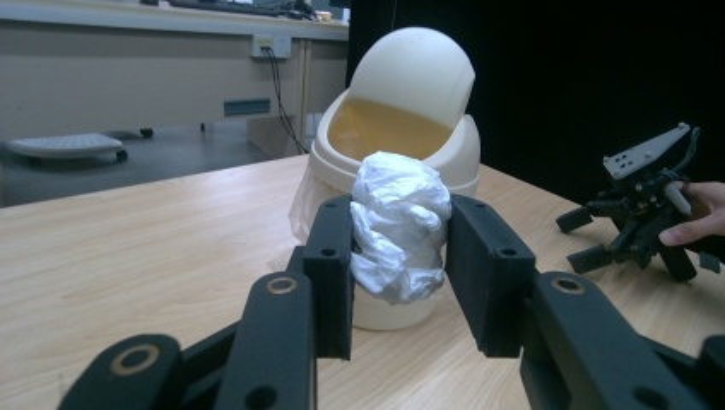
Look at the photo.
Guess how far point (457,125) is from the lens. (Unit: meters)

0.257 meters

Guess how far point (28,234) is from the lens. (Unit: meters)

0.361 meters

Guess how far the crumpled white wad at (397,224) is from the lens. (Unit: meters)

0.095 meters

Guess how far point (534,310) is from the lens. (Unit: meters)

0.070 meters

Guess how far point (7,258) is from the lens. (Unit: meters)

0.328 meters

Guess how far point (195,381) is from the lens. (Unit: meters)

0.062 meters

